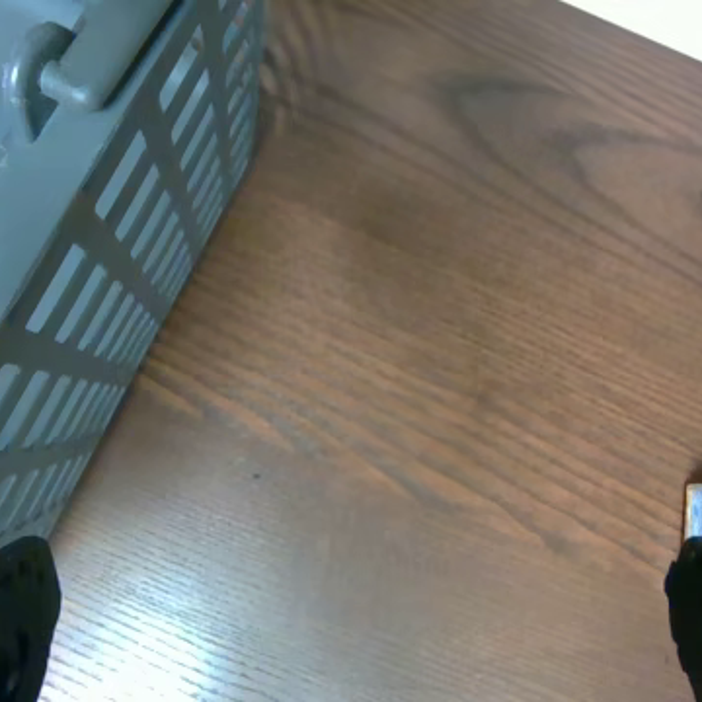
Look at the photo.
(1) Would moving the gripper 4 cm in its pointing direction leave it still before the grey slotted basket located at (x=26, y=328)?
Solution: yep
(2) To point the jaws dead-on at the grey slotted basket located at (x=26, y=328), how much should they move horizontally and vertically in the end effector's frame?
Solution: 8.4 cm to the left; 0.7 cm up
